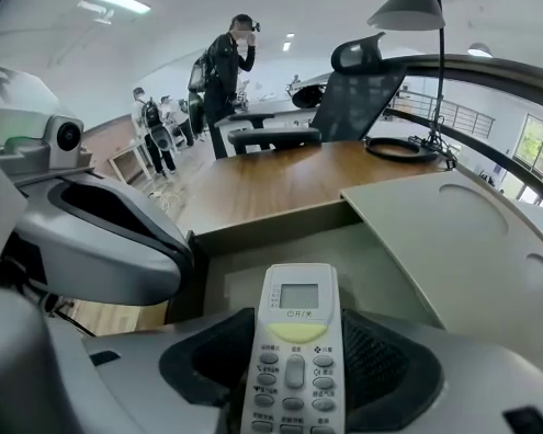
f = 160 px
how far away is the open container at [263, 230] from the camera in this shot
That's 150 mm.
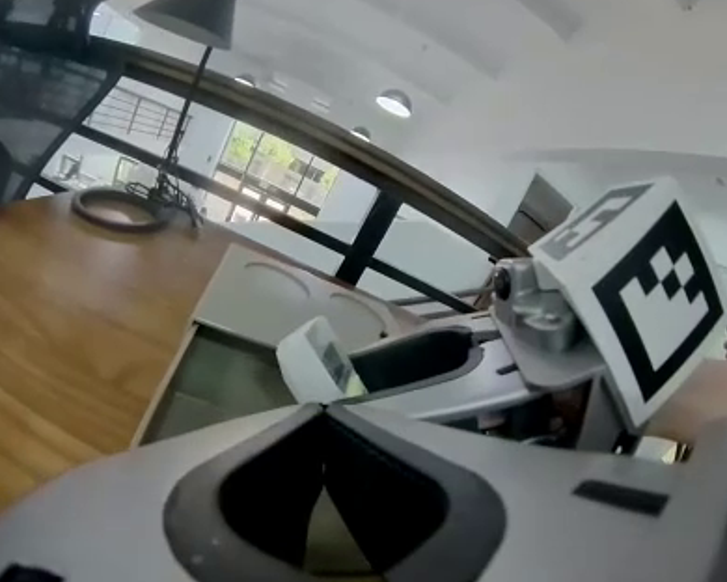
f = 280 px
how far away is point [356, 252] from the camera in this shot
That's 636 mm.
